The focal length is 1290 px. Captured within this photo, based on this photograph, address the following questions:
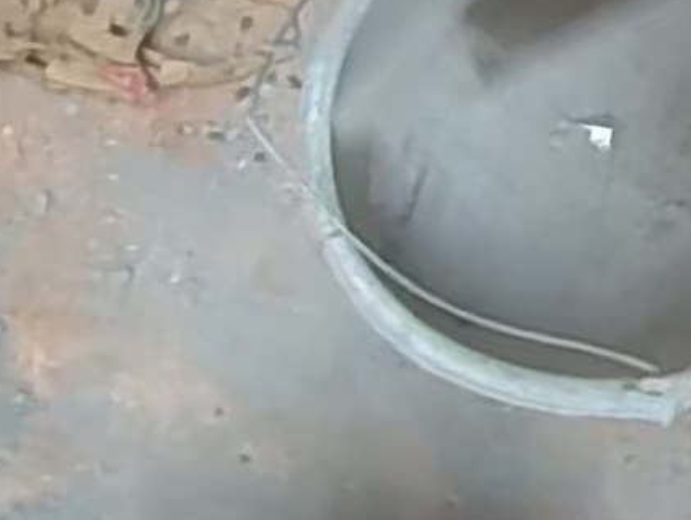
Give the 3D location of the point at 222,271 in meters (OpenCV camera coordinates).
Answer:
(-0.064, 0.006, 0.684)

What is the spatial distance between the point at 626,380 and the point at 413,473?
7.63 inches

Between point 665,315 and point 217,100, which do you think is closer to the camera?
point 665,315

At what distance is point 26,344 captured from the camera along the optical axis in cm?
68.6

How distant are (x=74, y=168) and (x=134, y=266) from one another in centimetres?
6.1

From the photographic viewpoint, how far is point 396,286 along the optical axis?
50.4cm

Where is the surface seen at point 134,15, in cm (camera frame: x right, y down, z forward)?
(-10.8, -12.6, 66.3)

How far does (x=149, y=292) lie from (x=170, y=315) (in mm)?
16

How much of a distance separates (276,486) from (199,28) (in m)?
0.242

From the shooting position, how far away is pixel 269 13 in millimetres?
688

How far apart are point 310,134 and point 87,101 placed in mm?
219

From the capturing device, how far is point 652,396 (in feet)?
1.648

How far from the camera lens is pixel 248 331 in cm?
68.3

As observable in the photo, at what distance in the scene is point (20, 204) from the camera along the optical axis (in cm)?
69.0

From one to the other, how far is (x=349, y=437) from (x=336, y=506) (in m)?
0.035

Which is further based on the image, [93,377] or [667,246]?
[93,377]

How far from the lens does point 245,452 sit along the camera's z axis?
678 mm

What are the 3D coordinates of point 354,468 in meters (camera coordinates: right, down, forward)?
(0.005, 0.106, 0.673)

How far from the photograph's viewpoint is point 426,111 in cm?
64.6

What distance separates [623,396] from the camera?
505mm
